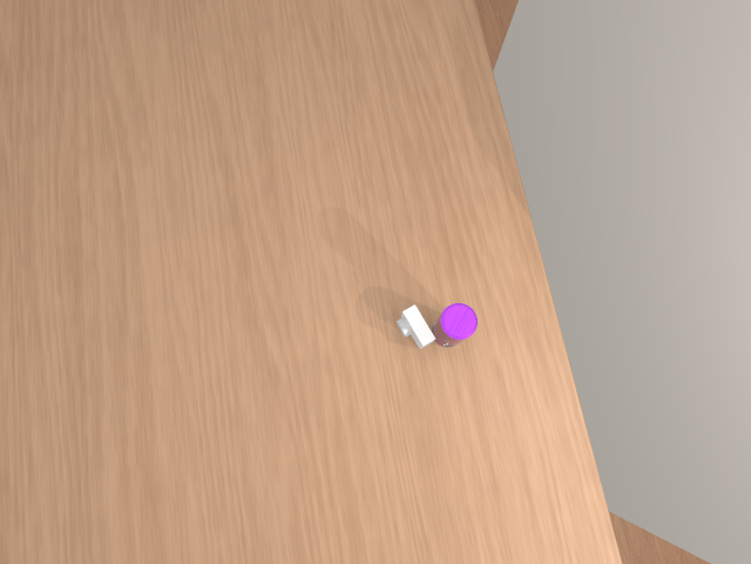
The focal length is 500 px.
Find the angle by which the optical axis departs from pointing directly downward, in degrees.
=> roughly 13 deg
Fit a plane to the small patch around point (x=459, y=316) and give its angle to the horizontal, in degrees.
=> roughly 0 deg
